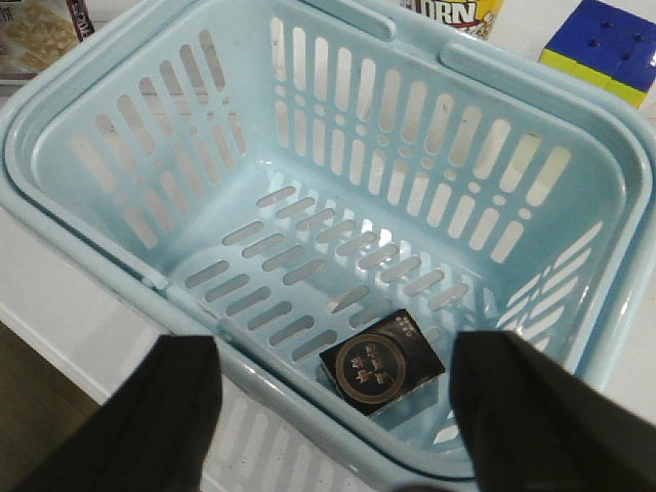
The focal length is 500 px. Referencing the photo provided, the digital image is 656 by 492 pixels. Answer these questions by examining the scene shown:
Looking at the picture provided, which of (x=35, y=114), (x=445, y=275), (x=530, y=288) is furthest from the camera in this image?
(x=445, y=275)

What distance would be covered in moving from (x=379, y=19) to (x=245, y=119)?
158 millimetres

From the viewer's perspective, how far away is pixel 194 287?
16.35 inches

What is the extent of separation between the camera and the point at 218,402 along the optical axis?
4.46 inches

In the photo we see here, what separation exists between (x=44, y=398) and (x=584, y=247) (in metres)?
1.218

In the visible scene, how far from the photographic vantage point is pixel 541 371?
0.302 ft

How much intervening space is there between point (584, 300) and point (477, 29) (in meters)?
0.339

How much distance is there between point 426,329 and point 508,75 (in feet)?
0.651

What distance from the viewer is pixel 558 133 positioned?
0.948 ft

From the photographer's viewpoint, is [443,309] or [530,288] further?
[443,309]

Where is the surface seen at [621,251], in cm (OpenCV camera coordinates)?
(13.3, 0.8, 22.9)

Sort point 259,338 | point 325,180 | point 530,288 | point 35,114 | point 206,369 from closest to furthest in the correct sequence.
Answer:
point 206,369
point 35,114
point 530,288
point 259,338
point 325,180

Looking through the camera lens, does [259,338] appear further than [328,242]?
No

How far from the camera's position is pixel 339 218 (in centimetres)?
44.7

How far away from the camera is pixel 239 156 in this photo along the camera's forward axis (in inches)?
17.74

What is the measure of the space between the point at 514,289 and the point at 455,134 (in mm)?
132

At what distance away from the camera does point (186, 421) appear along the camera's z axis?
86 millimetres

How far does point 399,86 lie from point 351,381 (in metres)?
0.202

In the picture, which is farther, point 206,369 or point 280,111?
point 280,111

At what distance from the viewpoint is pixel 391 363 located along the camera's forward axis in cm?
35.5

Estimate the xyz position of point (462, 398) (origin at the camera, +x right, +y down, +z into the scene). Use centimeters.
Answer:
(2.9, 3.4, 10.6)

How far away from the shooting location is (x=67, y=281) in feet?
1.401

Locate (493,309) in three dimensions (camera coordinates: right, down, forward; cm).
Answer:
(13.4, 6.0, 40.3)
